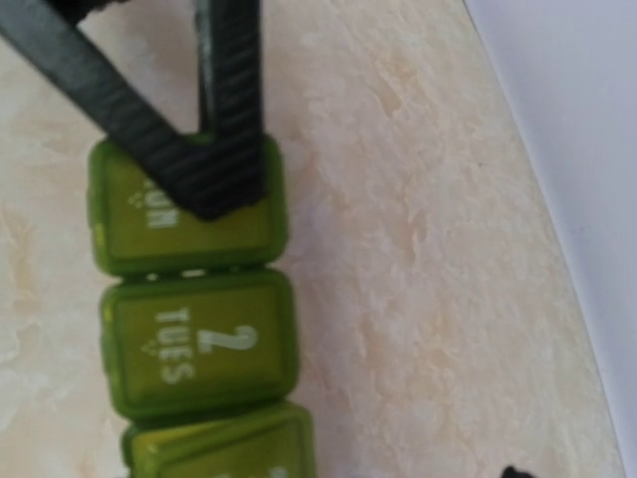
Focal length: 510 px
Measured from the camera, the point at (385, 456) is 29 cm away.
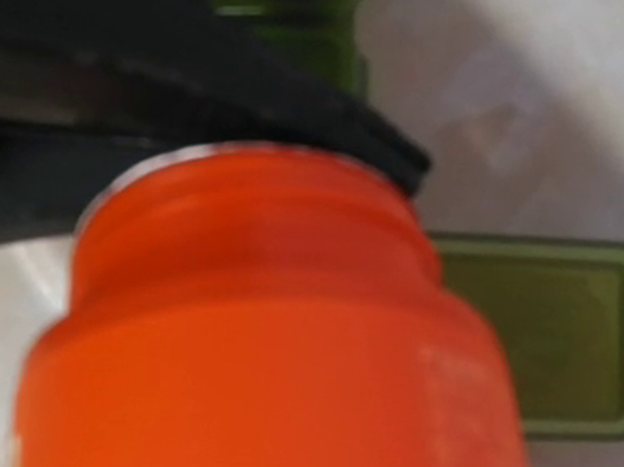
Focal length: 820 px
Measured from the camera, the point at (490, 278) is 12 cm away.
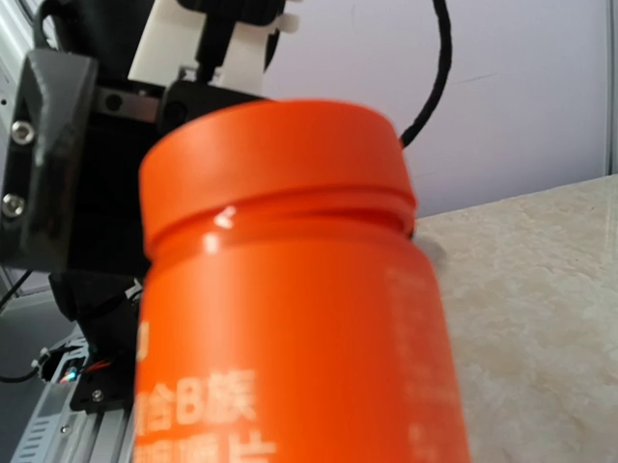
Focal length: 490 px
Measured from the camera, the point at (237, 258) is 6 cm away.
